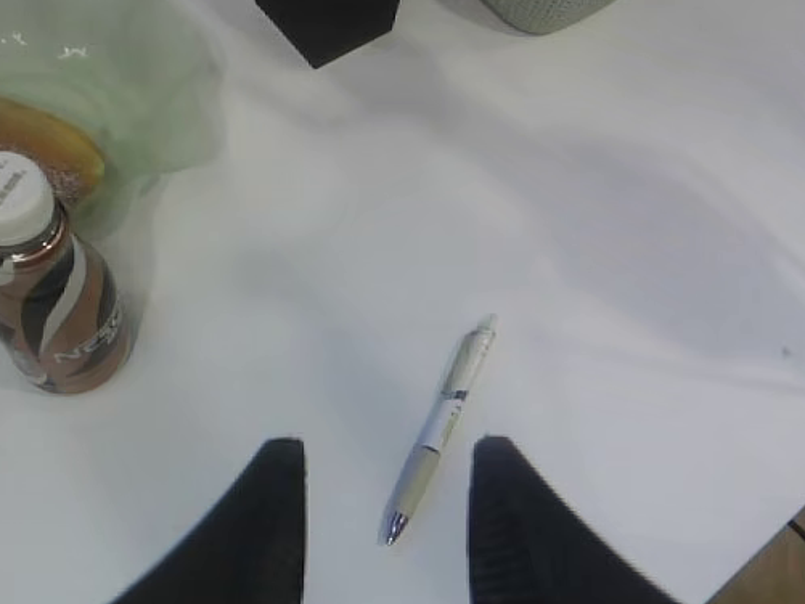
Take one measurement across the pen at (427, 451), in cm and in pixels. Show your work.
Physical size ≈ 14.8 cm
Edge pixels: (386, 542), (489, 317)
Apparent size = sqrt((489 - 386)^2 + (542 - 317)^2) = 247 px
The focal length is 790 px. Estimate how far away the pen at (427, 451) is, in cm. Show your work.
Distance = focal length * physical size / apparent size = 790 * 14.8 / 247 = 47.3 cm
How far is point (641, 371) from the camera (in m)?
0.487
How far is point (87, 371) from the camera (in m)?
0.398
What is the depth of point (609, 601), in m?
0.076
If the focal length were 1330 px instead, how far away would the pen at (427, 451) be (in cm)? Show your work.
Distance = focal length * physical size / apparent size = 1330 * 14.8 / 247 = 79.7 cm
